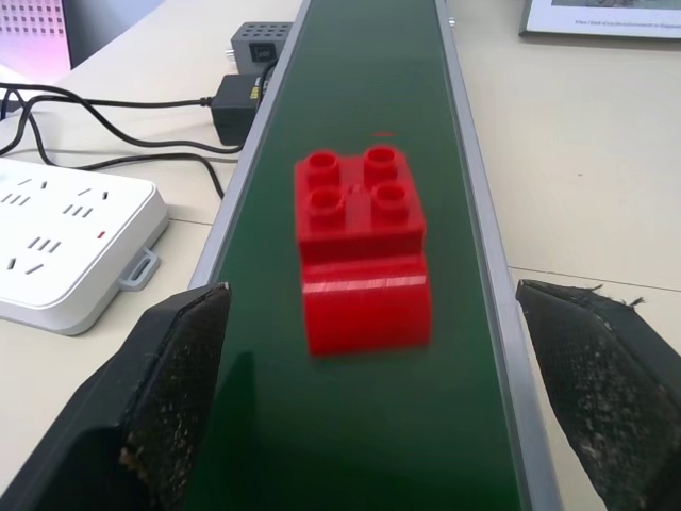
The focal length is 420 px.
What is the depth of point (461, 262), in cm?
13.7
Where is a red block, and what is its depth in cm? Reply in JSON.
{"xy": [362, 245], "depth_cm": 11.1}
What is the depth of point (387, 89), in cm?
22.0
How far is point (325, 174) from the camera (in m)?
0.124
